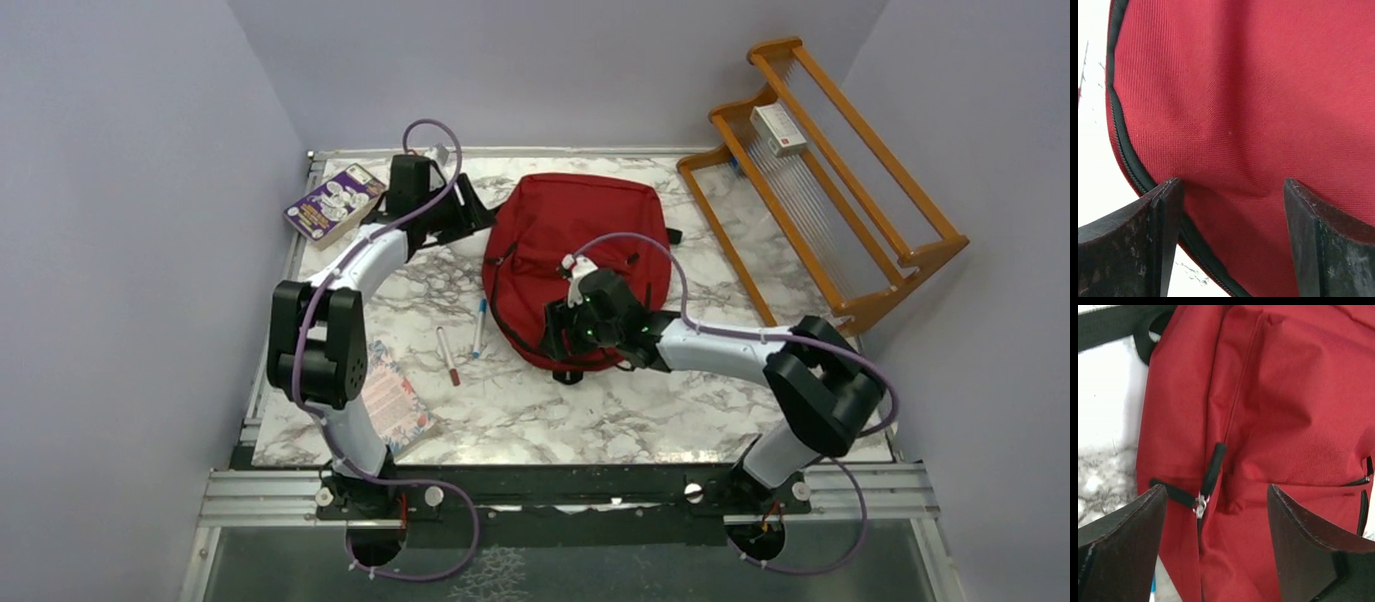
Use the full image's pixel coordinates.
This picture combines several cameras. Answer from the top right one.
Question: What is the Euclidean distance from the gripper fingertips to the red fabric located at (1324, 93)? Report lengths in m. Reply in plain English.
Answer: Estimated at 0.069 meters.

